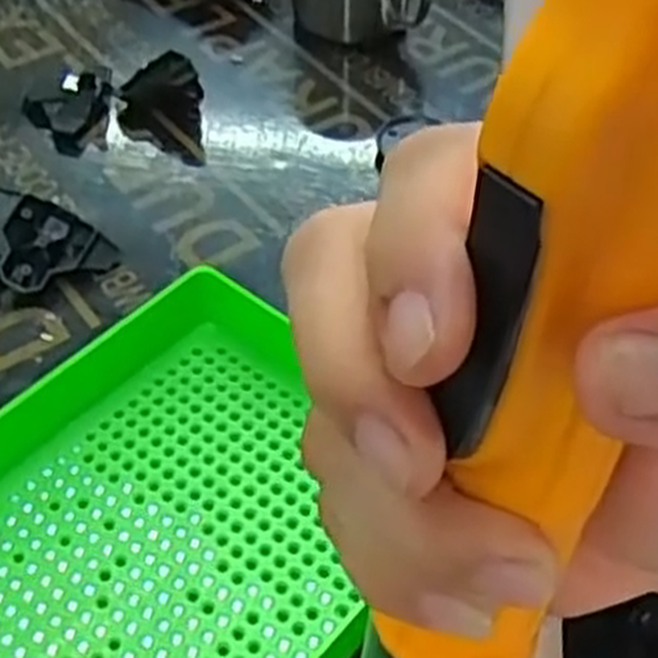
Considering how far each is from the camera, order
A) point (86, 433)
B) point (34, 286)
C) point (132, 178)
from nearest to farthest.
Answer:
point (86, 433), point (34, 286), point (132, 178)

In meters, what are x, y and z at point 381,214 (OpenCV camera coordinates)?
(0.008, -0.018, 0.159)

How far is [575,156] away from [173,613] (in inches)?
10.58

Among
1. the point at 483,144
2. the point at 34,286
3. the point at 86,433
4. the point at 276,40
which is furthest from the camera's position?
the point at 276,40

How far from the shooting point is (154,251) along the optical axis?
0.488 meters

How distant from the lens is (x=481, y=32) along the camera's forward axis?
60.5 centimetres

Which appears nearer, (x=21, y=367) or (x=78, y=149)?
(x=21, y=367)

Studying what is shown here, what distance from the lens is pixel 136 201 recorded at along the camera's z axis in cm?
50.8

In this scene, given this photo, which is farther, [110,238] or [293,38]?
[293,38]

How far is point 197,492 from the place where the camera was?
15.31 inches

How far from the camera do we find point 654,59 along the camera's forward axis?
0.124m

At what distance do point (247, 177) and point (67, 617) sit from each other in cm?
24.0

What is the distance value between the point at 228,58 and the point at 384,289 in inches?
18.36

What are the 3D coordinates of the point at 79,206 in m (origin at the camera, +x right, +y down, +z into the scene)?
(-0.119, -0.059, 0.502)

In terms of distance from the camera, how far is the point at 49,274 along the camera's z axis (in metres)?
0.466

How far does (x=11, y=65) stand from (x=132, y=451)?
0.933 feet

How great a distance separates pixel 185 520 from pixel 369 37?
12.86 inches

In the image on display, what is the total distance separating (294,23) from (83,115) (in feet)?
0.476

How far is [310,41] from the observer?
1.949 feet

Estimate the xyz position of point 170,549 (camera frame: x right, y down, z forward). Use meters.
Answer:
(-0.055, 0.077, 0.374)

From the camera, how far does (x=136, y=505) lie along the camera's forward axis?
0.385 meters

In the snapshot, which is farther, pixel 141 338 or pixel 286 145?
pixel 286 145

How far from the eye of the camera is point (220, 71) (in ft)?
1.899
